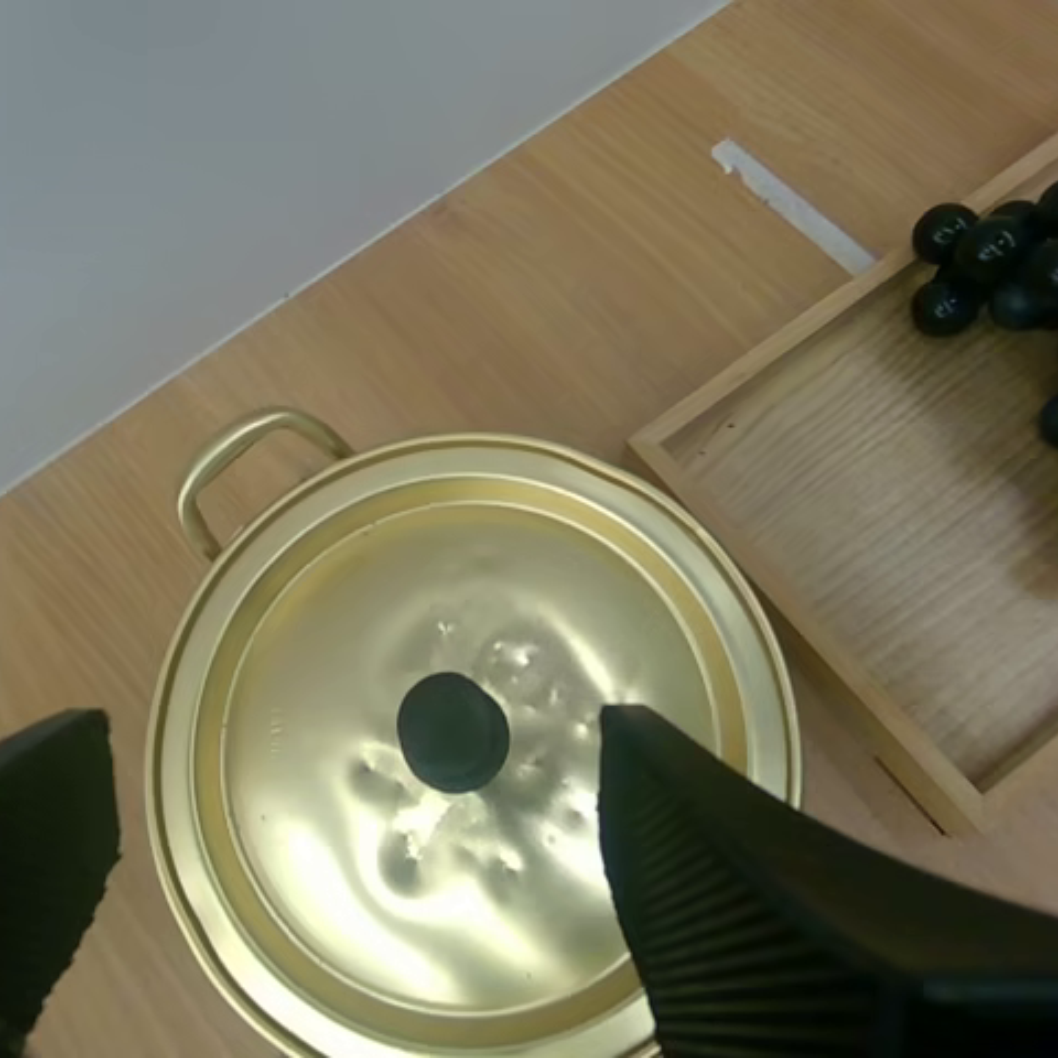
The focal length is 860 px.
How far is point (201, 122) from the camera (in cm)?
27.6
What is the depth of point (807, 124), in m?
0.36
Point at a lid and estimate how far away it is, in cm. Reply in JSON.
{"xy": [397, 660], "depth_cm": 23.1}
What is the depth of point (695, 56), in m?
0.38
